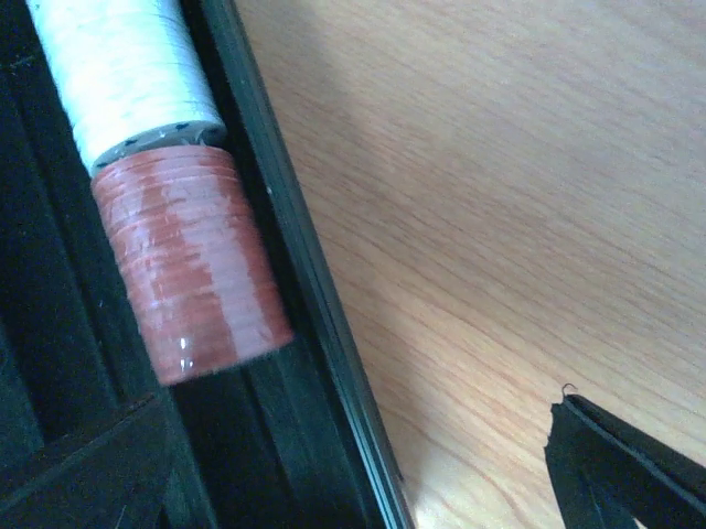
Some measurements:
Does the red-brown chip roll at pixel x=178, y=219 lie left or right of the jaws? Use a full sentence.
The red-brown chip roll at pixel x=178, y=219 is positioned to the gripper's left.

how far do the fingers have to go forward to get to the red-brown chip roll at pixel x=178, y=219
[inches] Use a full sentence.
Looking down the gripper's axis, the fingertips are behind the red-brown chip roll at pixel x=178, y=219 by 1.0 inches.

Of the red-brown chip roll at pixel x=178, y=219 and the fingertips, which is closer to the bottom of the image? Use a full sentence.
The fingertips are nearer the bottom of the image than the red-brown chip roll at pixel x=178, y=219.

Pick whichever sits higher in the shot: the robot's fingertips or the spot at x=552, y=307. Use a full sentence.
In the shot, the spot at x=552, y=307 appears higher than the robot's fingertips.

